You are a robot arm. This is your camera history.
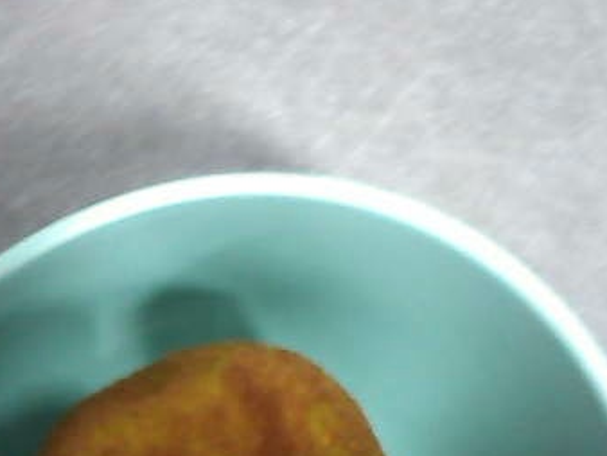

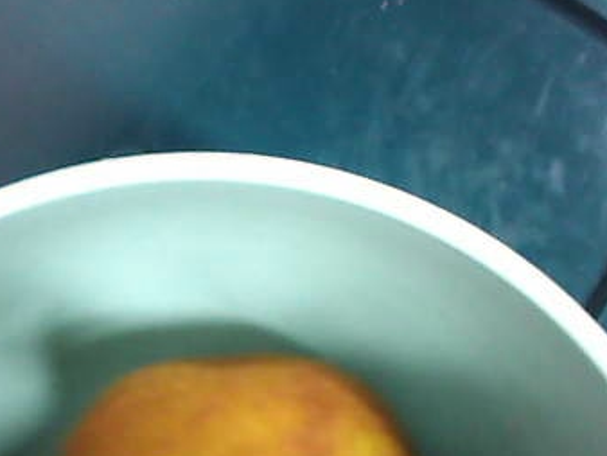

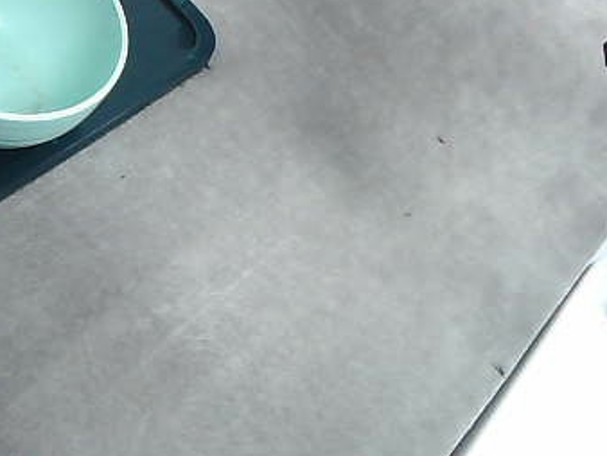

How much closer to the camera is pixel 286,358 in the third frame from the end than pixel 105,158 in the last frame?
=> 12.4 in.
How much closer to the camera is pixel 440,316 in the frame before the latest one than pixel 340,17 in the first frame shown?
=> 2.7 in.
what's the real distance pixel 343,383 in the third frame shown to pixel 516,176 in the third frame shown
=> 8.8 in.
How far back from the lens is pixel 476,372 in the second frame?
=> 4.5 in.
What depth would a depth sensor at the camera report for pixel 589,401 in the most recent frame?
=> 19.8 in.
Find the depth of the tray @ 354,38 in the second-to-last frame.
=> 6.9 in.
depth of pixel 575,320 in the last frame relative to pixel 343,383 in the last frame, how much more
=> 4.1 in.
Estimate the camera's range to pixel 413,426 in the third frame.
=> 17.1 in.
